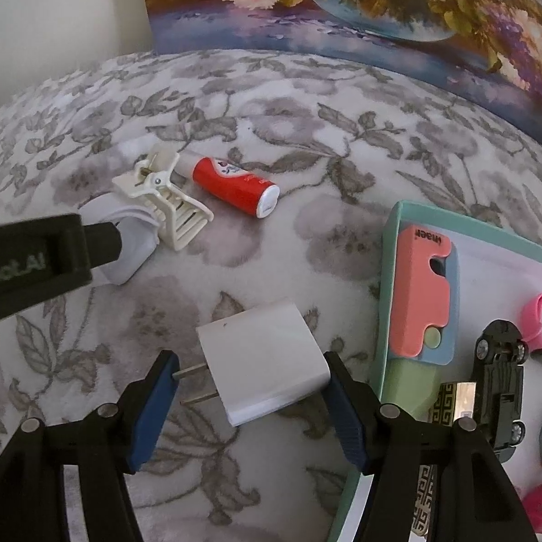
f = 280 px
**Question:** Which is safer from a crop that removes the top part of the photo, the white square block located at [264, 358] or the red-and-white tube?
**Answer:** the white square block

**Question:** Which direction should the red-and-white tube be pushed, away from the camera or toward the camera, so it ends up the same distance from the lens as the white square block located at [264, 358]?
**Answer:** toward the camera

